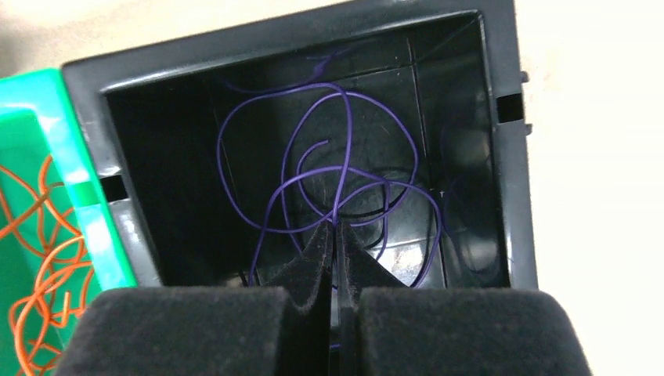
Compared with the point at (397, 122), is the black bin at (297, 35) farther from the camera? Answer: No.
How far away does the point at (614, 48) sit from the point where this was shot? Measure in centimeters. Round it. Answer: 16 cm.
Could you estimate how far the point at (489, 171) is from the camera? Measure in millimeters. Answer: 98 mm.
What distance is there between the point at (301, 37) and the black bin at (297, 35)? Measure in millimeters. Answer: 1 mm.
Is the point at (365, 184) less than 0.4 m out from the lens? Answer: Yes.
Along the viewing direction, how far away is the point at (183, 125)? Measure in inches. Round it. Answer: 5 in.
